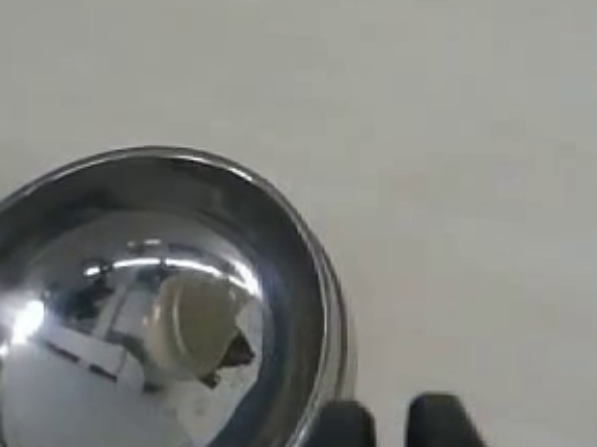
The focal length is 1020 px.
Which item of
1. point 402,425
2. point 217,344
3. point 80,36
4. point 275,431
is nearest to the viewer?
point 402,425

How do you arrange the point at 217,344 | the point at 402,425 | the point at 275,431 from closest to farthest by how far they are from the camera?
the point at 402,425 < the point at 275,431 < the point at 217,344

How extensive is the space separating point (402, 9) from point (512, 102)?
7.5cm

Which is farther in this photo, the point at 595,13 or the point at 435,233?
the point at 595,13

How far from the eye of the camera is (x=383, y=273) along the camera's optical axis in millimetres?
398

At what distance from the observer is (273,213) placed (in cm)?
32.7

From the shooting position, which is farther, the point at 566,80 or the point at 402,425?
the point at 566,80

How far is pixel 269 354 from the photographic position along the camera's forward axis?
0.336 metres

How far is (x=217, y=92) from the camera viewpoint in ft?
1.524

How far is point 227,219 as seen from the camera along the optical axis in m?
0.346

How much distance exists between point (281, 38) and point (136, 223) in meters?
0.148

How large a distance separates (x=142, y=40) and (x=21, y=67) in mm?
59

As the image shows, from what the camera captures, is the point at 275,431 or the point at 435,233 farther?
the point at 435,233

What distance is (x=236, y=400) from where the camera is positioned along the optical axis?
14.38 inches

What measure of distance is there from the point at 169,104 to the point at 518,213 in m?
0.168

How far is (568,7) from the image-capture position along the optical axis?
44.1cm

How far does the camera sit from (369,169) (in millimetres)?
424

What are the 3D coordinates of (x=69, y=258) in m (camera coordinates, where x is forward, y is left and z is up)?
(0.361, 0.078, -0.012)

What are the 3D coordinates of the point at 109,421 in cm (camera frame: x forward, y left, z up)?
(37.2, 6.6, -7.0)

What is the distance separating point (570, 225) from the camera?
1.274 feet

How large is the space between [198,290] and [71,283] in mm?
44

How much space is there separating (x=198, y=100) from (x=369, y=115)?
8.0 cm

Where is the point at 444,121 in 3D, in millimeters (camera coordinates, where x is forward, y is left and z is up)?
(427, -61, 43)
